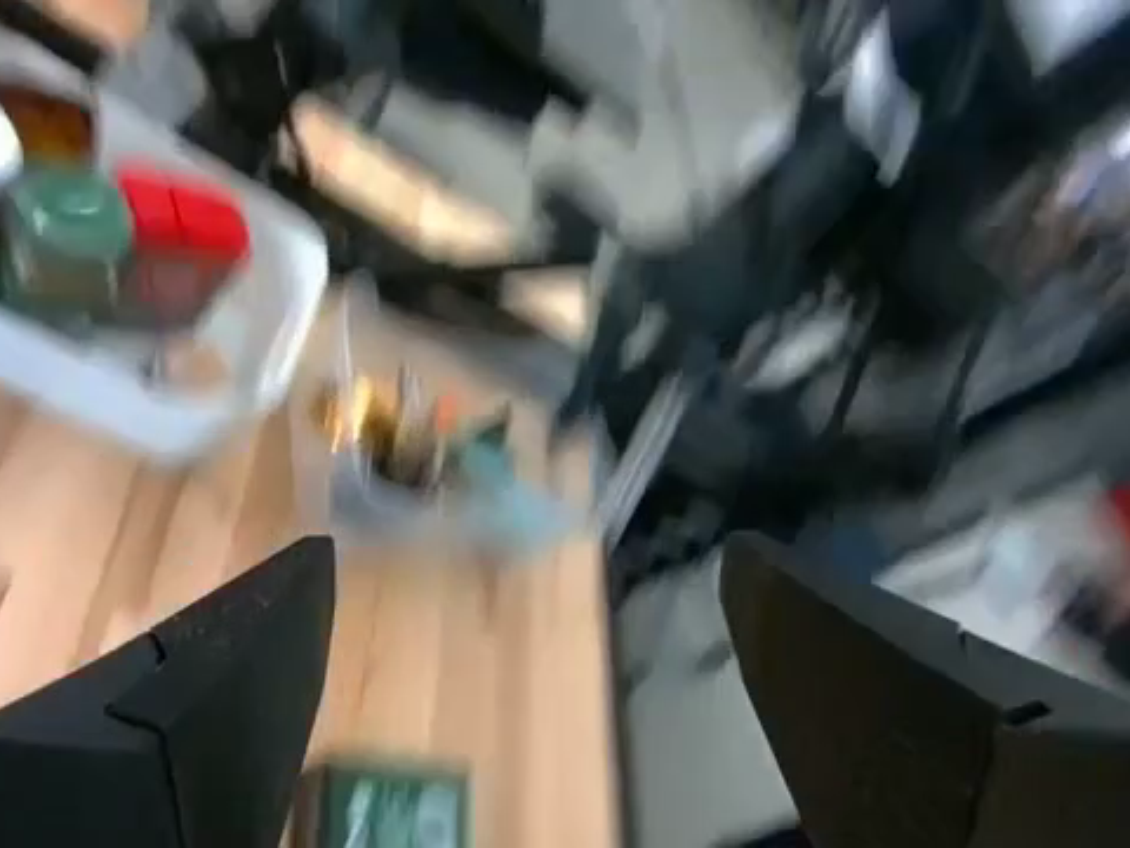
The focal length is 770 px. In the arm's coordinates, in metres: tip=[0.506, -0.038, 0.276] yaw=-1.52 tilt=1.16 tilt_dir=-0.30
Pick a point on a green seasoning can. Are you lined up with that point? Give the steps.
Green seasoning can: pixel (67, 246)
Going straight down, the gripper lands: below the picture
Error right in the picture: about -0.078 m
Error up in the picture: about 0.193 m
Picture right, in the arm's axes = (cos(yaw), sin(yaw)) = (cos(-1.52), sin(-1.52)) = (0.051, -0.999)
Picture up, in the arm's axes = (-sin(yaw), cos(yaw)) = (0.999, 0.051)
Move = error right * picture right + error up * picture up = -0.078 * (0.051, -0.999) + 0.193 * (0.999, 0.051) = (0.189, 0.088) m
New position = tip + move = (0.506, -0.038) + (0.189, 0.088) = (0.695, 0.050) m
Distance to move = sqrt(0.189^2 + 0.088^2) = 0.208 m
Lined up (within 0.02 m)? 0.208 >= 0.02, so no
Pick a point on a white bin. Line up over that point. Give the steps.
White bin: pixel (76, 378)
Going straight down, the gripper lands: below the picture
Error right in the picture: about -0.053 m
Error up in the picture: about 0.184 m
Picture right, in the arm's axes = (cos(yaw), sin(yaw)) = (cos(-1.52), sin(-1.52)) = (0.051, -0.999)
Picture up, in the arm's axes = (-sin(yaw), cos(yaw)) = (0.999, 0.051)
Move = error right * picture right + error up * picture up = -0.053 * (0.051, -0.999) + 0.184 * (0.999, 0.051) = (0.181, 0.062) m
New position = tip + move = (0.506, -0.038) + (0.181, 0.062) = (0.687, 0.024) m
Distance to move = sqrt(0.181^2 + 0.062^2) = 0.191 m
Lined up before the move (within 0.02 m)? 0.191 >= 0.02, so no
